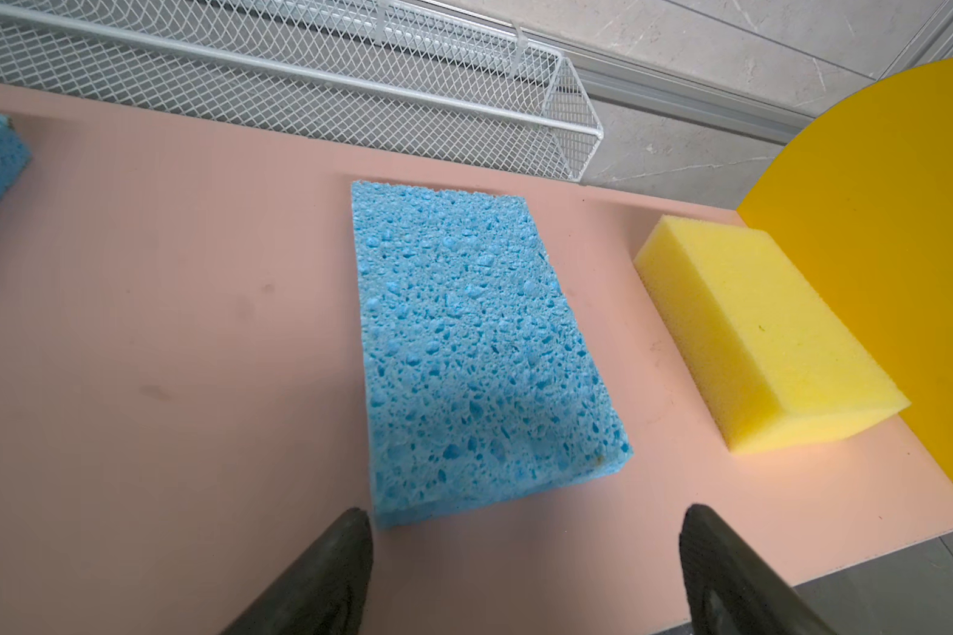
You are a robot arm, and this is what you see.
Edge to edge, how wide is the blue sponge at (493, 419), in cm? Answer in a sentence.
My estimate is 7.1 cm.

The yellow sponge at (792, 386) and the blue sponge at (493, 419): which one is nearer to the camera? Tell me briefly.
Looks like the blue sponge.

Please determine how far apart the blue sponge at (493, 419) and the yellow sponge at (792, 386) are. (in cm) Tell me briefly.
About 10.9 cm.

